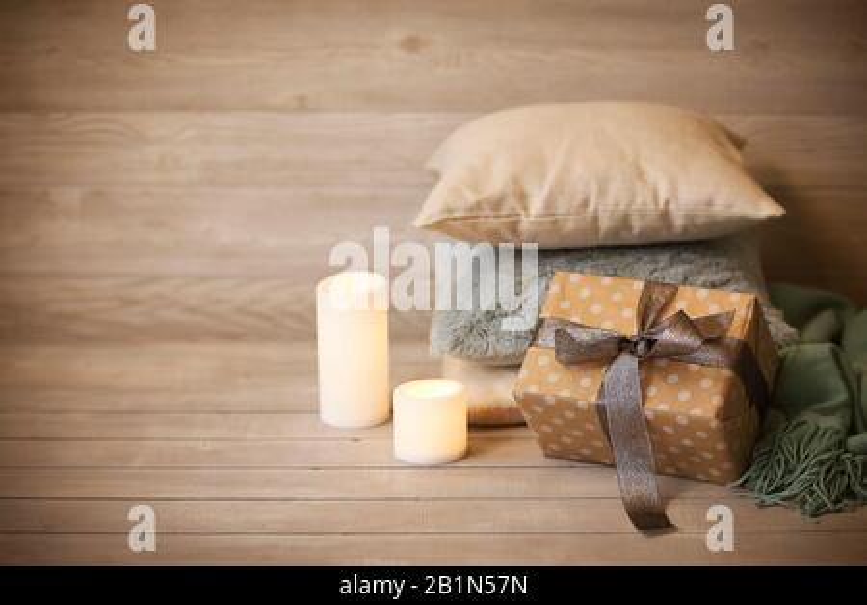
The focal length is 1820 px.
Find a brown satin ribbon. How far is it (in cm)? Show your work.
Pixel: (629, 388)
Edge pixels: (627, 513), (669, 284)
Size in pixels = √((669 - 627)² + (513 - 284)²) = 233 px
Physical size ≈ 22.9 cm
Distance from the camera = focal length · physical size / size in pixels = 1820 · 22.9 / 233 = 178.9 cm
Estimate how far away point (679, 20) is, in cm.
220.4
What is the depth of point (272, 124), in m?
2.24
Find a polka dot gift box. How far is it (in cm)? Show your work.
Pixel: (648, 376)
Edge pixels: (525, 359), (765, 392)
Size in pixels = √((765 - 525)² + (392 - 359)²) = 242 px
Physical size ≈ 24.0 cm
Distance from the camera = focal length · physical size / size in pixels = 1820 · 24.0 / 242 = 180.5 cm
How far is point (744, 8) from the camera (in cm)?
220.3
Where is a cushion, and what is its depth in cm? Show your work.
Pixel: (592, 176)
Edge pixels: (430, 168), (750, 180)
Size in pixels = √((750 - 430)² + (180 - 168)²) = 320 px
Physical size ≈ 34.3 cm
Distance from the camera = focal length · physical size / size in pixels = 1820 · 34.3 / 320 = 195.1 cm
